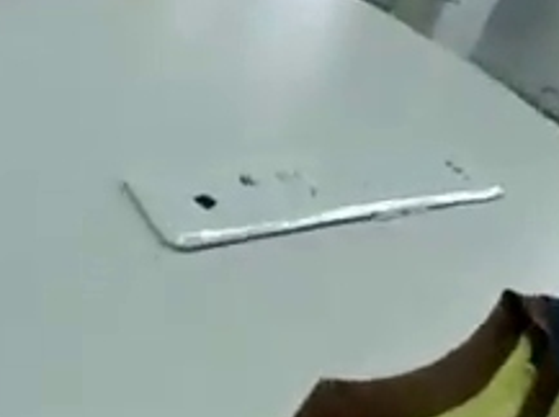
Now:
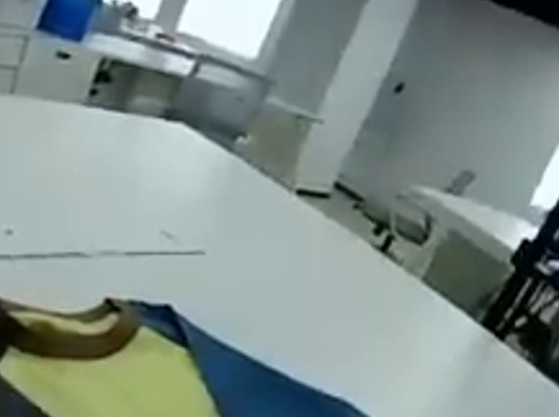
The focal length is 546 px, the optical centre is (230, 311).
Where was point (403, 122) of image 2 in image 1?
[536, 5]
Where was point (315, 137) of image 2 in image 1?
[449, 17]
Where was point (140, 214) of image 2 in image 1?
[401, 132]
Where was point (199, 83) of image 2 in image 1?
out of view
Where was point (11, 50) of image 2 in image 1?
out of view
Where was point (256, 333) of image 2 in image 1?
out of view
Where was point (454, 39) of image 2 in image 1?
out of view
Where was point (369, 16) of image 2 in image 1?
out of view
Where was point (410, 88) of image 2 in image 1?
out of view
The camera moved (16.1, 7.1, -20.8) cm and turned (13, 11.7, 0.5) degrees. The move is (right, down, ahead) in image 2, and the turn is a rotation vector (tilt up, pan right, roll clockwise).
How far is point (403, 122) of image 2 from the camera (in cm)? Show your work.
Match in image 1: (536, 5)
Lens distortion: too large to triangulate
Depth by eye ≈ 510.5 cm
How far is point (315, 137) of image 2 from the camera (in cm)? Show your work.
Match in image 1: (449, 17)
Lens distortion: too large to triangulate
Depth by eye ≈ 449.5 cm
